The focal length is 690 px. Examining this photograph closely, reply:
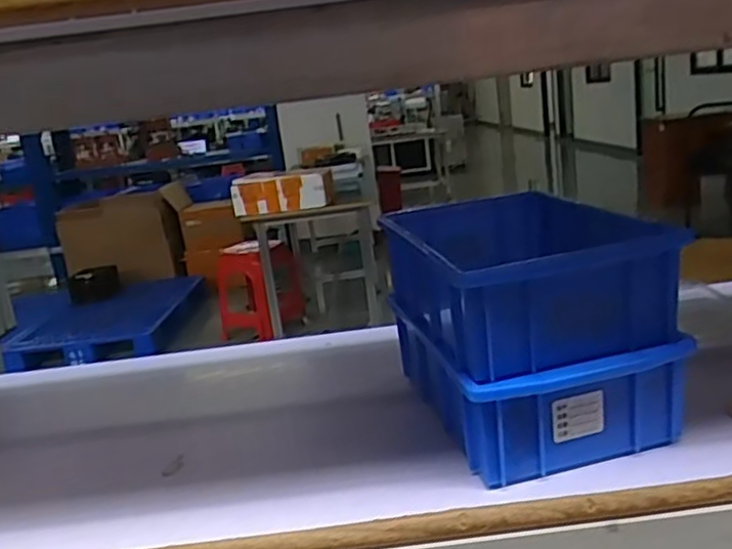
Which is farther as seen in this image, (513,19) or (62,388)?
(62,388)

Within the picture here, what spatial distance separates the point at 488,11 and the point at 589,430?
225 millimetres

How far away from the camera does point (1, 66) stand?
0.307m

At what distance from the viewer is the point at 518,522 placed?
1.165ft

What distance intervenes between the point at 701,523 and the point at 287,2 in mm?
330

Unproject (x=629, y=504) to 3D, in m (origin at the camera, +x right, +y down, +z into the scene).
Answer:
(0.137, 0.119, 0.351)

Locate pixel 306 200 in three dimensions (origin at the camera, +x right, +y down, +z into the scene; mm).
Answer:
(-234, -295, 2736)

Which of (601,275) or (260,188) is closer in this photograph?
(601,275)

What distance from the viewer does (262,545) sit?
1.169 feet

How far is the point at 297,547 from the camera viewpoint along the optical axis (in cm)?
35.6

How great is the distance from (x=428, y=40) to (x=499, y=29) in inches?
1.21

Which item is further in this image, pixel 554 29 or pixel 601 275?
pixel 601 275

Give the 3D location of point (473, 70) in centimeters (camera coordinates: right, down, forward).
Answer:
(4.8, -9.0, 30.2)

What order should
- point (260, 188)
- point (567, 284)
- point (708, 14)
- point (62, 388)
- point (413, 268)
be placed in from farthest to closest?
point (260, 188)
point (62, 388)
point (413, 268)
point (567, 284)
point (708, 14)

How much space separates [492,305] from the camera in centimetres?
34.2

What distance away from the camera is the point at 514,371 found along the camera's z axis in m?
0.354

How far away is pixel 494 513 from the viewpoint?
1.162 ft

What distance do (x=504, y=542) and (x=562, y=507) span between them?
36mm

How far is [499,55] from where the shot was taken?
0.299 meters

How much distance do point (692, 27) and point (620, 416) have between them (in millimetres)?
204

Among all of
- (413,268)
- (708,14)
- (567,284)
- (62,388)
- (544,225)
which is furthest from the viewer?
(62,388)

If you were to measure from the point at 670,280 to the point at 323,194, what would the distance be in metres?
2.426

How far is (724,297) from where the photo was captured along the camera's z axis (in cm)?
57.8
